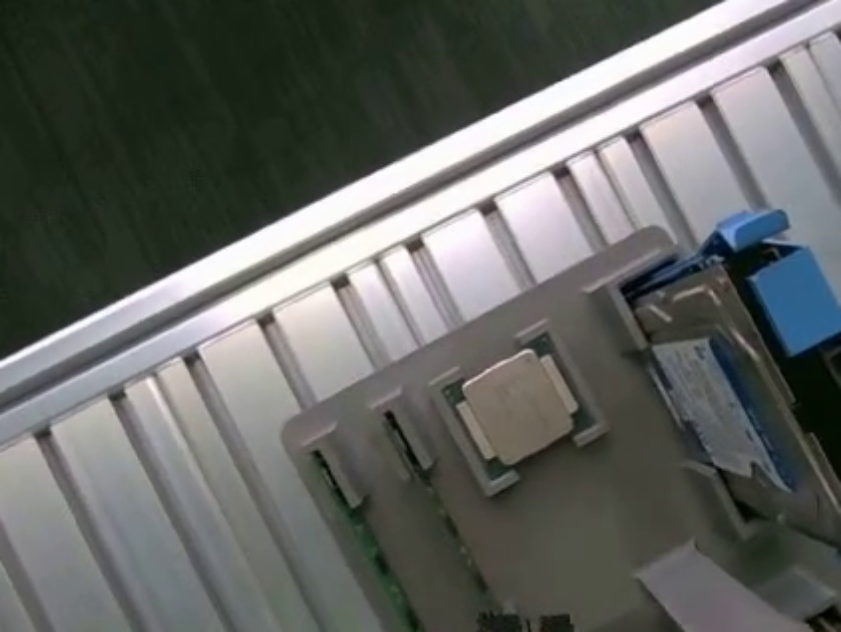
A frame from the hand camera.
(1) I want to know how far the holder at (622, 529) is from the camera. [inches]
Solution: about 14.6 inches
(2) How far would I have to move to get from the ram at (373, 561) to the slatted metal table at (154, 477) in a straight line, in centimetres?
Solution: about 11.7 centimetres
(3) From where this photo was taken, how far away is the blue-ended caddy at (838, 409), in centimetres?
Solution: about 22.6 centimetres
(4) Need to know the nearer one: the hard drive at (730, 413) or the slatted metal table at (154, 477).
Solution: the hard drive
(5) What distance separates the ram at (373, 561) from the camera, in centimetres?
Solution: about 34.7 centimetres
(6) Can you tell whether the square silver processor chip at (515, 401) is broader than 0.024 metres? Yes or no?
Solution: yes
